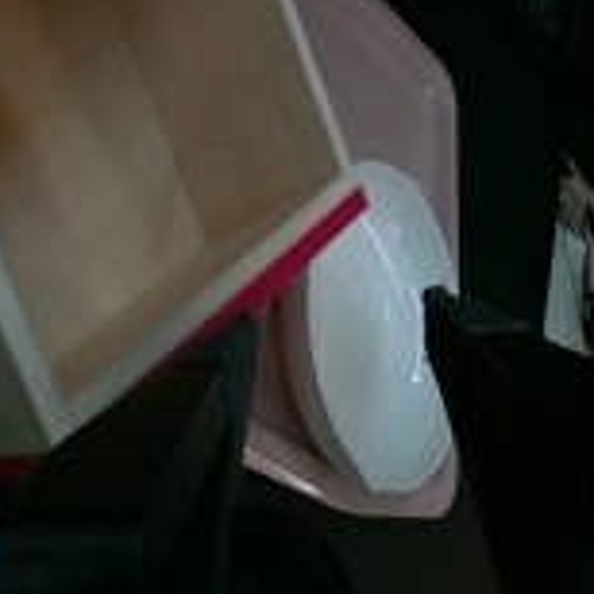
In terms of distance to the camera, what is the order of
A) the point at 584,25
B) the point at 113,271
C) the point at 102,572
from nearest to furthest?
the point at 102,572, the point at 113,271, the point at 584,25

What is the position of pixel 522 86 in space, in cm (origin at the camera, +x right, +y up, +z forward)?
(18.4, 12.9, 47.6)

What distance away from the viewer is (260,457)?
25.6 cm

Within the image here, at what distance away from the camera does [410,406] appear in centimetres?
29.5

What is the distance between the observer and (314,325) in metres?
0.257

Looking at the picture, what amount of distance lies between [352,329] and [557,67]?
32.7 cm

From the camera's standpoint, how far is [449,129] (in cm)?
38.5

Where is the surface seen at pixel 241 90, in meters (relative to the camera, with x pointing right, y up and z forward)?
(-0.021, 0.059, 0.228)

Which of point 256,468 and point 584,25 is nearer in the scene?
point 256,468

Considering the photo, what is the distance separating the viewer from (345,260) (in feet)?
0.967

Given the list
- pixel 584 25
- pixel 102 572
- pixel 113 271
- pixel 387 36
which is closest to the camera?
pixel 102 572

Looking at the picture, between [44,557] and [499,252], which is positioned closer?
[44,557]

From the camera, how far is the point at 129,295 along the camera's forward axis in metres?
0.241

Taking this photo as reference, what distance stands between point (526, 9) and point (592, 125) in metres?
0.104

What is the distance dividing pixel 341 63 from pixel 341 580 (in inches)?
8.19

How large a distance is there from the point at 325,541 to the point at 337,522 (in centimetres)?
1.4

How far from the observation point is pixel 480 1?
0.457 meters

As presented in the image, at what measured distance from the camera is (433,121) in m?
0.390

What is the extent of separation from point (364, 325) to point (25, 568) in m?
0.232

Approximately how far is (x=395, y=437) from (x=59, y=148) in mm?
171

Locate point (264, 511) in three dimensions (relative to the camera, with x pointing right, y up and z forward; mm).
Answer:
(-13, -65, 253)

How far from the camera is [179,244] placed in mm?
256
